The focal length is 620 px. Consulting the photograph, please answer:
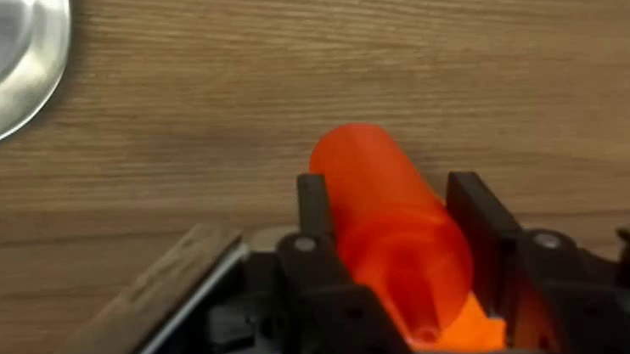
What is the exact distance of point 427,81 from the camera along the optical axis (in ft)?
1.161

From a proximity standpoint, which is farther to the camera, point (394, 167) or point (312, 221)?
point (394, 167)

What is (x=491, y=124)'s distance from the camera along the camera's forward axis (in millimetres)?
372

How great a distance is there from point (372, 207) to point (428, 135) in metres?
0.227

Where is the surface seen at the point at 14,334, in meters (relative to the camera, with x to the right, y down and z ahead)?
(-0.182, 0.096, 0.374)

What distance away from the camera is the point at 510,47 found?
354mm

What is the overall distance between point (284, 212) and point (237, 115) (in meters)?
0.067

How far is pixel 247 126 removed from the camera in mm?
346

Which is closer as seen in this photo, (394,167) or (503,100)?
(394,167)

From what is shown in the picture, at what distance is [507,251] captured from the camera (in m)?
0.130

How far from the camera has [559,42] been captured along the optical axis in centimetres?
35.8

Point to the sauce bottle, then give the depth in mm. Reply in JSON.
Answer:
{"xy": [391, 230], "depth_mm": 140}

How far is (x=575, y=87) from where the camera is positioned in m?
0.371

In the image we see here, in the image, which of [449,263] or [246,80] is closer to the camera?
[449,263]

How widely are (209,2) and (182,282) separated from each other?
233mm

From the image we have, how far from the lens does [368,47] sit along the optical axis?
0.339m

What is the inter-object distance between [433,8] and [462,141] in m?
0.082

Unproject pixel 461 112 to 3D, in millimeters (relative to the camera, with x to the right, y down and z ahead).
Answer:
(85, -38, 365)
